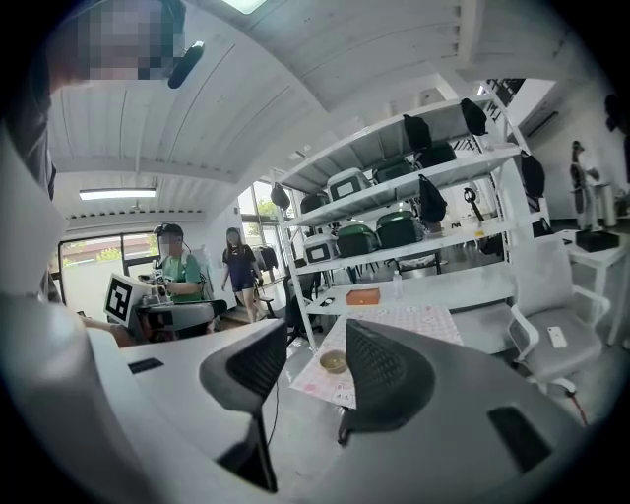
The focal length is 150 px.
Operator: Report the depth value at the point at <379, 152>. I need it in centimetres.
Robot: Around 115.0cm.
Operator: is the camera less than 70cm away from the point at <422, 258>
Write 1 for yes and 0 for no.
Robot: 0
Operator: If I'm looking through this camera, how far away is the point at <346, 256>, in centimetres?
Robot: About 118.4cm.
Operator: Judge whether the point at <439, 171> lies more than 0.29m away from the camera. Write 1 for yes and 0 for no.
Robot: 1
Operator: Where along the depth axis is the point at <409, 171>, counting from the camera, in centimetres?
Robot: 91.1cm or so.
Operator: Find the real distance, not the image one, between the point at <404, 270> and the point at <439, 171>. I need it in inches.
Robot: My estimate is 47.2in.
